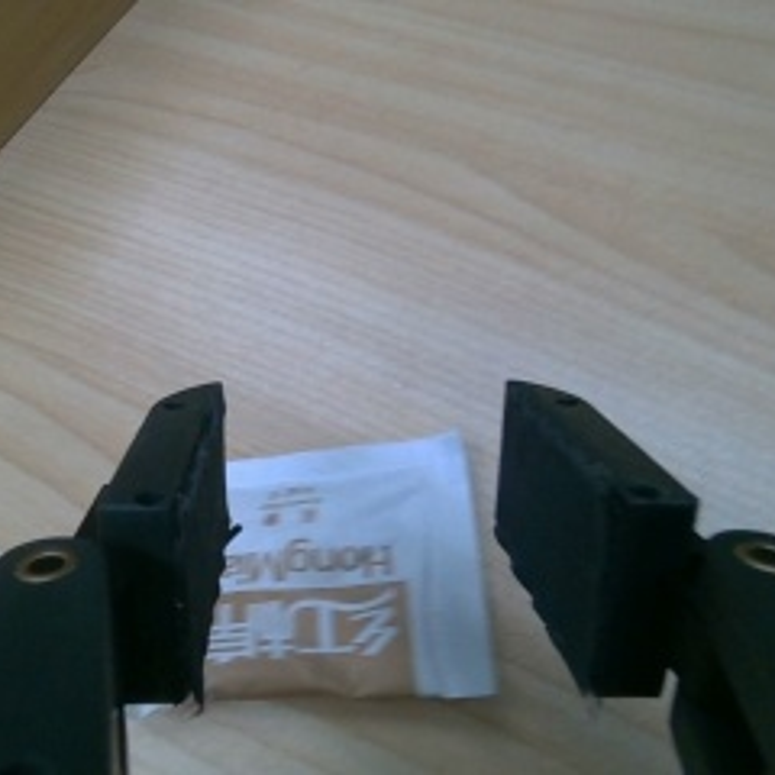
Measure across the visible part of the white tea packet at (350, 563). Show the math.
Actual size ≈ 4.7 cm
Opposite edges: (350, 450), (350, 695)
Size in pixels = 695 - 450 = 245 px
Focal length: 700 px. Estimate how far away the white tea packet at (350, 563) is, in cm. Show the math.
Distance = focal length × actual size / size in pixels = 700 × 4.7 / 245 = 13.4 cm
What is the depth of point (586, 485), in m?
0.074
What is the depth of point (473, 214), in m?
0.173
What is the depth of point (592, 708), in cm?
12.1
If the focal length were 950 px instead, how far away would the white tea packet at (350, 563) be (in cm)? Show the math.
Distance = focal length × actual size / size in pixels = 950 × 4.7 / 245 = 18.2 cm
